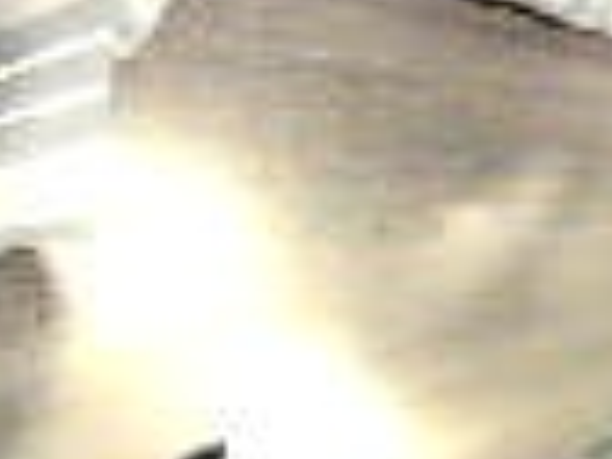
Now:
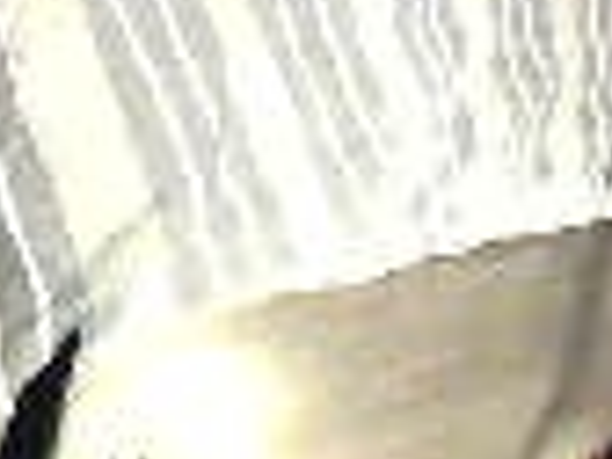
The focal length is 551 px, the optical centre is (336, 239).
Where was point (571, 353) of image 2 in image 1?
out of view
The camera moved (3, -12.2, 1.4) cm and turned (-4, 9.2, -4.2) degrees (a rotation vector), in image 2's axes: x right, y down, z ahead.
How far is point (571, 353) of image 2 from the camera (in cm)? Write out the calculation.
In image 1: out of view, so can't triangulate
Depth ≈ 38.4 cm
